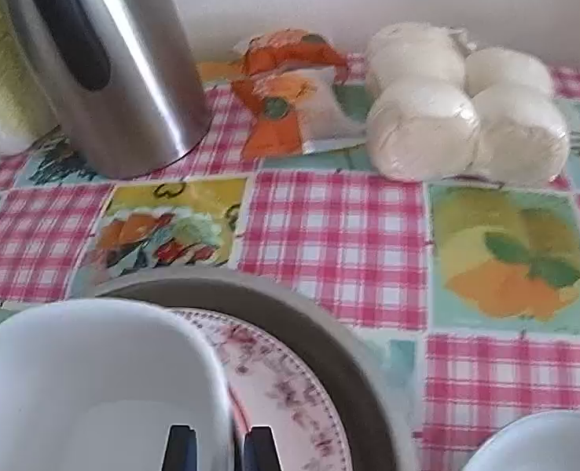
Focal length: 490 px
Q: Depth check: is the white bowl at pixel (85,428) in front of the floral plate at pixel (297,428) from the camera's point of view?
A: Yes
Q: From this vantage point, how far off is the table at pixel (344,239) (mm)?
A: 318 mm
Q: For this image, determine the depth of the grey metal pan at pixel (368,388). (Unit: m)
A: 0.201 m
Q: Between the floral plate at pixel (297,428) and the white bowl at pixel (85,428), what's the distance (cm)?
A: 10.0 cm
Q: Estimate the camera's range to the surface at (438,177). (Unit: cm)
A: 33.5 cm
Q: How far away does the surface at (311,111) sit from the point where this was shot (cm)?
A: 35.1 cm
